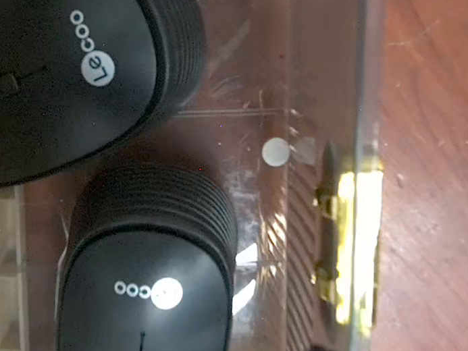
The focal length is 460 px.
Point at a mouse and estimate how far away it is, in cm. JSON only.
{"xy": [142, 334], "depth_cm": 13.4}
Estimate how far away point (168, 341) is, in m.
0.135
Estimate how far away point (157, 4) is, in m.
0.120
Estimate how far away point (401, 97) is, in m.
0.174
